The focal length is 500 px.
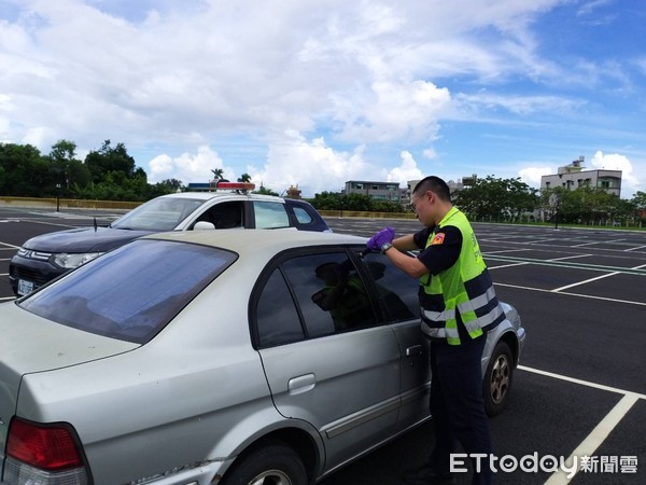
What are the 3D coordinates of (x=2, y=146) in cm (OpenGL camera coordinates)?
(-4285, 1289, -6738)

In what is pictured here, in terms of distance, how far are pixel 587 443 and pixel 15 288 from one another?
18.9 ft

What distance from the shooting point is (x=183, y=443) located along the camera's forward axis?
6.24ft

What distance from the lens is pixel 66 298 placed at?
104 inches

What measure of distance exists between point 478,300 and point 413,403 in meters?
0.82

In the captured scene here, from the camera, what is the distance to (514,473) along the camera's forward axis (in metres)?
3.28

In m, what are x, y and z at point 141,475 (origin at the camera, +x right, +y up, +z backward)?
(-0.65, -0.83, -1.80)

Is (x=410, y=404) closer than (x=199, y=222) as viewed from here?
Yes

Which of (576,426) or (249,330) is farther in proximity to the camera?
(576,426)

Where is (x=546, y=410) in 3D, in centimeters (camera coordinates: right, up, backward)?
(189, -142, -426)

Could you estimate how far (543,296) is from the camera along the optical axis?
9641 mm

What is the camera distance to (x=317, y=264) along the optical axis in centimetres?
283

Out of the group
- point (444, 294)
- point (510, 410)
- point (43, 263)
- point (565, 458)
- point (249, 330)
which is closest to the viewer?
point (249, 330)

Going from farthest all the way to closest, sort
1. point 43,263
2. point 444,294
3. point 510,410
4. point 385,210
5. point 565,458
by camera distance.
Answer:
point 385,210 > point 43,263 > point 510,410 > point 565,458 > point 444,294

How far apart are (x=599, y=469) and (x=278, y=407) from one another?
8.13 ft

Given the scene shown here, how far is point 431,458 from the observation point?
3135 millimetres

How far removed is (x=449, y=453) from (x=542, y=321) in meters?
5.03

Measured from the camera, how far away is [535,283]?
11289 mm

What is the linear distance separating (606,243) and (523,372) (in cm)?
2794

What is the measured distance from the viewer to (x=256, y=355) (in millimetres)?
2201

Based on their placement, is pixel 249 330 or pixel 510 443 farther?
pixel 510 443

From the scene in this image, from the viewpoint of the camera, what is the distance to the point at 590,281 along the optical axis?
1206cm

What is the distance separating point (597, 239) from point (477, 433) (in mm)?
33897
